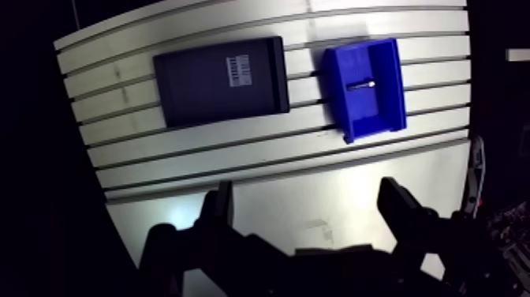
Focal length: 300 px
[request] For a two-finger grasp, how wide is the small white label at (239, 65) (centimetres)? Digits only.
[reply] 3.6
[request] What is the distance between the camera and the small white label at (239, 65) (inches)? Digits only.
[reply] 19.0
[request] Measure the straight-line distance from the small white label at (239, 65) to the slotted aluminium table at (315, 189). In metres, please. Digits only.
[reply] 0.271
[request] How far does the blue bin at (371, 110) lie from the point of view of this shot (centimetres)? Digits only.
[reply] 51.6
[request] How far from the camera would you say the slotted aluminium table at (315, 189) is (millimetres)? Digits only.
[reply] 570
